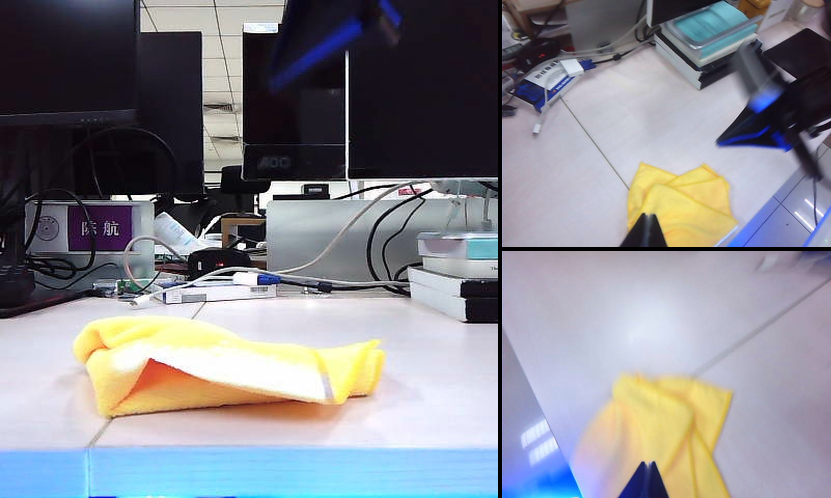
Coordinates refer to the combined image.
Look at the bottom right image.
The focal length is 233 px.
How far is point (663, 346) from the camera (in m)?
0.35
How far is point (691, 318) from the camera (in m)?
0.37
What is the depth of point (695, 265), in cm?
40.8
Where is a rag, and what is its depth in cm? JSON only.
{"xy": [667, 431], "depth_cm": 29.4}
